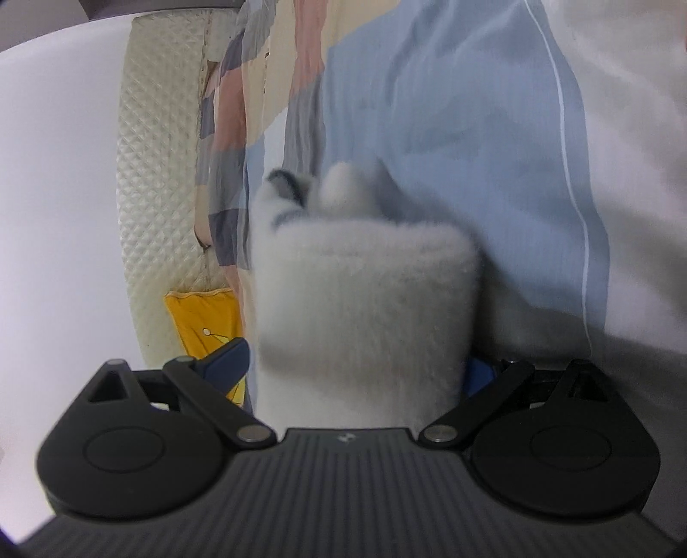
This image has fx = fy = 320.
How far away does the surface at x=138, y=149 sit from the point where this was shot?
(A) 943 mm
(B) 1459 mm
A
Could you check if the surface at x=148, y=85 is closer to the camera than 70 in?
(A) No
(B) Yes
B
